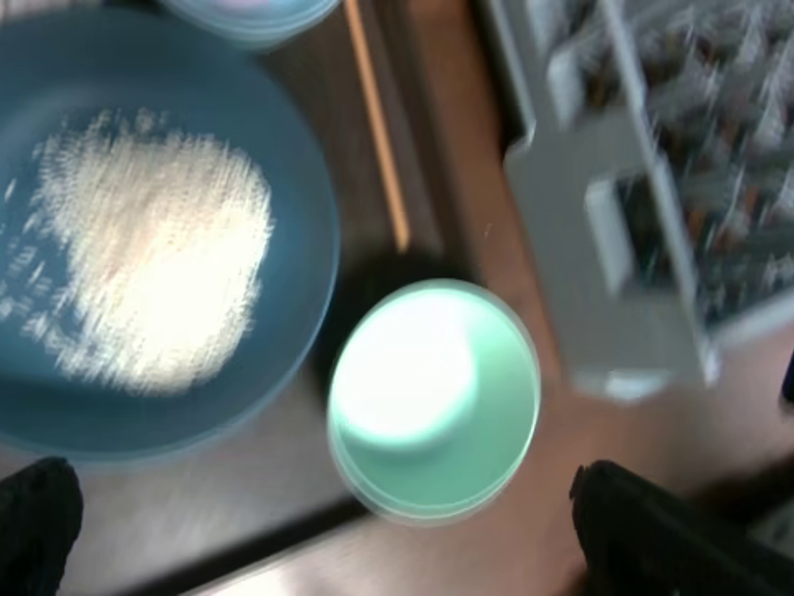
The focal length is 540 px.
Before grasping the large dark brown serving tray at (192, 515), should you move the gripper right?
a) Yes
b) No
b) No

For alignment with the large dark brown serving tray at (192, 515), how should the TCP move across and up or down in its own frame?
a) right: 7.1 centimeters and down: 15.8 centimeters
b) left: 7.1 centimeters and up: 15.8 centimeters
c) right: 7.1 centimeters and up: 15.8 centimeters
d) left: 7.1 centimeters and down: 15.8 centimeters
d) left: 7.1 centimeters and down: 15.8 centimeters

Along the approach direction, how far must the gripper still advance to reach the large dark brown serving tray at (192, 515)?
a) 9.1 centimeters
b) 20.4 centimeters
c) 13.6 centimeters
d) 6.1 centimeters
c) 13.6 centimeters

